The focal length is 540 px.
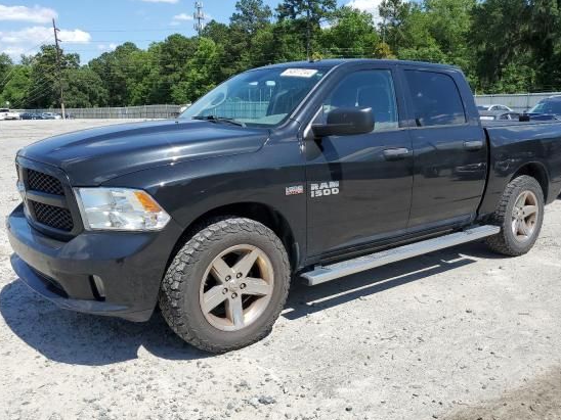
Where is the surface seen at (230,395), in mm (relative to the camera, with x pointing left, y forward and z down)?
(287, 3137, 1079)

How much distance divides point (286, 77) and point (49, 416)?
2964 mm

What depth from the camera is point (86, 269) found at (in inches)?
124

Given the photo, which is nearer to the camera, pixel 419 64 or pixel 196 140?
pixel 196 140

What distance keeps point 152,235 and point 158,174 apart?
0.37 metres

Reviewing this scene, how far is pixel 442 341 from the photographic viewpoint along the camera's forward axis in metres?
3.83

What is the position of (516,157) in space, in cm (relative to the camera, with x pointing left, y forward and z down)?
(-244, 555, -54)

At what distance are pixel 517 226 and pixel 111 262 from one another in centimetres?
448

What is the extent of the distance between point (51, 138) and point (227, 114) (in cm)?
136

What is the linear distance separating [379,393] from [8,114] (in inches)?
3308

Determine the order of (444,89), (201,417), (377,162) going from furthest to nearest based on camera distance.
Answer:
(444,89)
(377,162)
(201,417)

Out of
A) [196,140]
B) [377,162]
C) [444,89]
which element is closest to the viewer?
[196,140]

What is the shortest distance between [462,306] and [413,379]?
4.56 ft

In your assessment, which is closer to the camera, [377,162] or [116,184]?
[116,184]

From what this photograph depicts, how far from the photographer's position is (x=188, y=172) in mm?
3317

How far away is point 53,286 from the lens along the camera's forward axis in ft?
11.7

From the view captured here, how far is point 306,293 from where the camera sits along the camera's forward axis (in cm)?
478

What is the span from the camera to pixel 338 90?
4.17 meters

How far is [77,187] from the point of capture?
3209 mm

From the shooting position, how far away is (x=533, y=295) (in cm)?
471

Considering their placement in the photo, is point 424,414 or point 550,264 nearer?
point 424,414

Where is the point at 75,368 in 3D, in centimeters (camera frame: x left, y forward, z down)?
(131, 347, 101)

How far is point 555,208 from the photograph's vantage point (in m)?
8.65
